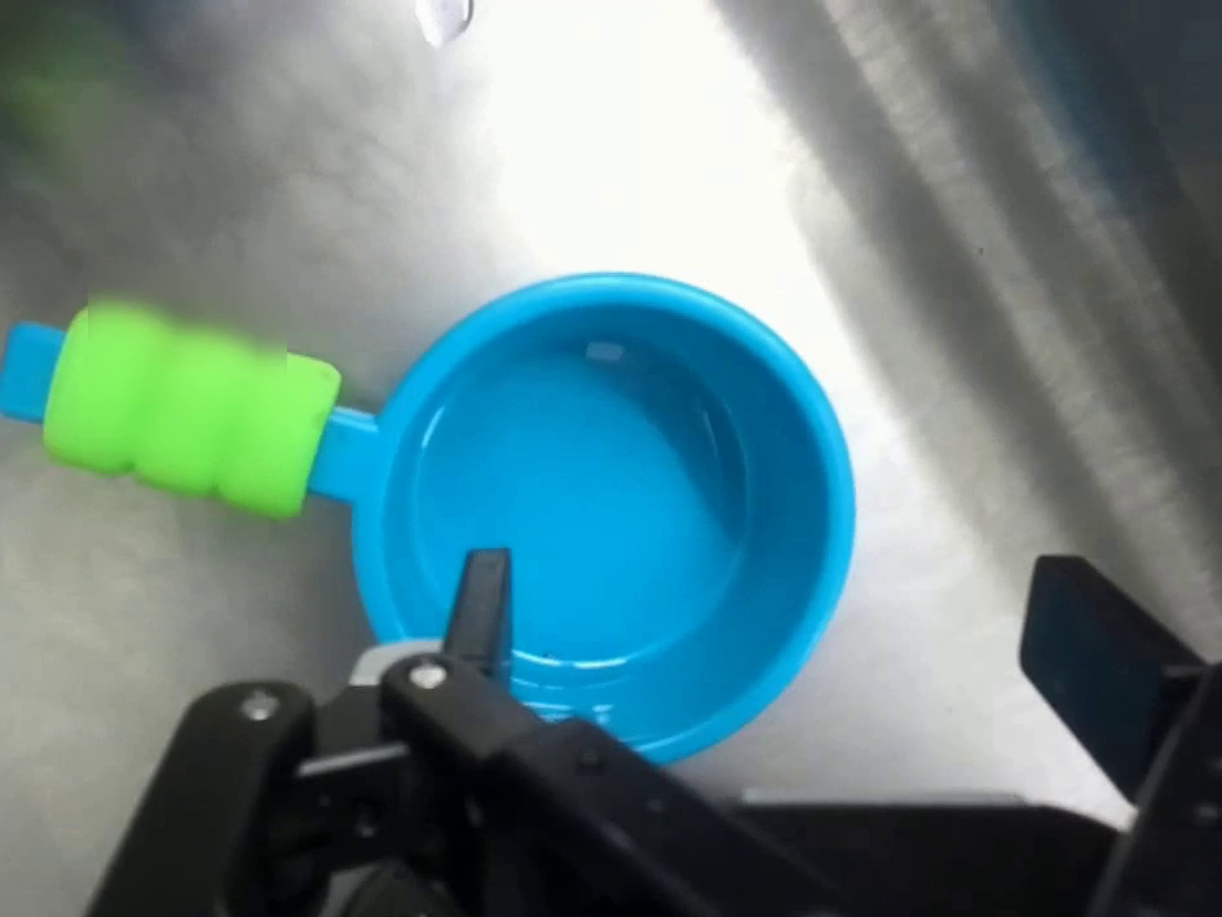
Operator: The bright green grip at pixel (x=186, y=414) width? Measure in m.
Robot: 0.035 m.
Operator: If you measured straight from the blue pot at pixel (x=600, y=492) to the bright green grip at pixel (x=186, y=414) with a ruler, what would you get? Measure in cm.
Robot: 10.2 cm.
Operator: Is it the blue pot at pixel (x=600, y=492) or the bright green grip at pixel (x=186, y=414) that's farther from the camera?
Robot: The blue pot.
